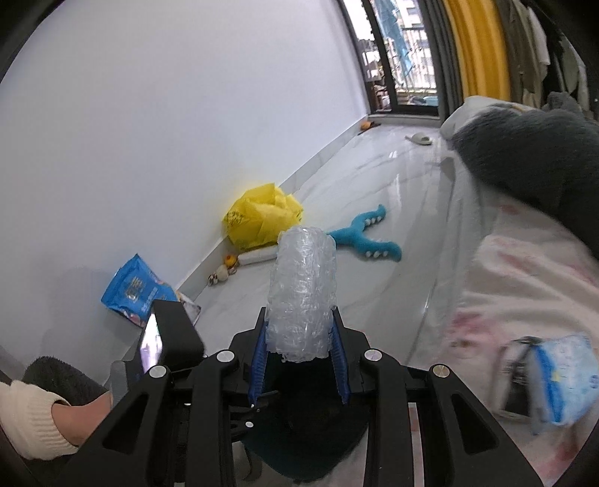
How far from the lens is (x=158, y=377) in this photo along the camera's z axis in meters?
0.058

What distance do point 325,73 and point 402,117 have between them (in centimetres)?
82.6

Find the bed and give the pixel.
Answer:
[524, 281]

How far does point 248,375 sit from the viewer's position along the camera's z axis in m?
0.070

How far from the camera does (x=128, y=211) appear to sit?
613 millimetres

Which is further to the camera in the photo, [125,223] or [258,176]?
[258,176]

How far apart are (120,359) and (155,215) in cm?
58.6

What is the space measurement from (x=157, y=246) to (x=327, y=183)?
90.6 cm

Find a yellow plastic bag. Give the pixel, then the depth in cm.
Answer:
[262, 221], 86.9 cm

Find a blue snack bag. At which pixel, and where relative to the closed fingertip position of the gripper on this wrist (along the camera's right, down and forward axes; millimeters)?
(138, 289), offset (-536, 85, 496)

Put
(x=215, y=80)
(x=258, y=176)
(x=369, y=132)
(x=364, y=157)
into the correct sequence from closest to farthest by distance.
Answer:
(x=215, y=80) < (x=258, y=176) < (x=364, y=157) < (x=369, y=132)

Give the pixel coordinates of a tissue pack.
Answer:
(562,382)

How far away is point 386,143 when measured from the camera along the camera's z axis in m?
1.425

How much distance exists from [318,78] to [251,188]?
915 millimetres

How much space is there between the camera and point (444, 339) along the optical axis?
0.523 feet

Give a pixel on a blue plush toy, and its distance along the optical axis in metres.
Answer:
[367,240], 0.773 metres

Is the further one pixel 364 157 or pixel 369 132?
pixel 369 132

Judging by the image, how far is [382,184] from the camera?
1.072 m

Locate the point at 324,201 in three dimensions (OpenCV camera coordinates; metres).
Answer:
(0.122, -0.250, 1.105)

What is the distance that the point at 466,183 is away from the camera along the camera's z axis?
314 mm

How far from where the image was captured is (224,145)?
851 mm

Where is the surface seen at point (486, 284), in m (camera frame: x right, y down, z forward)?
(0.161, 0.027, 0.147)
